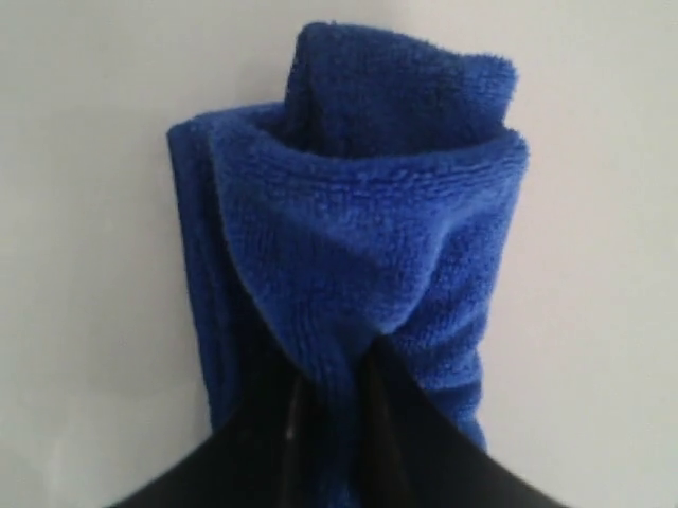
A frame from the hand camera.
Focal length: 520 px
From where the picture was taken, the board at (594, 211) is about 0.164 m away.
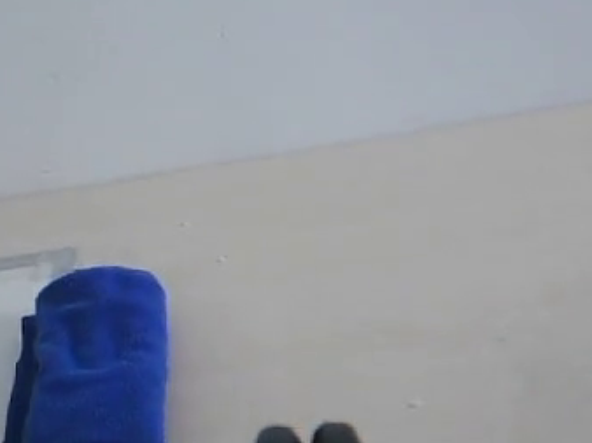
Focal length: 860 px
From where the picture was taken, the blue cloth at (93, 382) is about 0.412 m away.
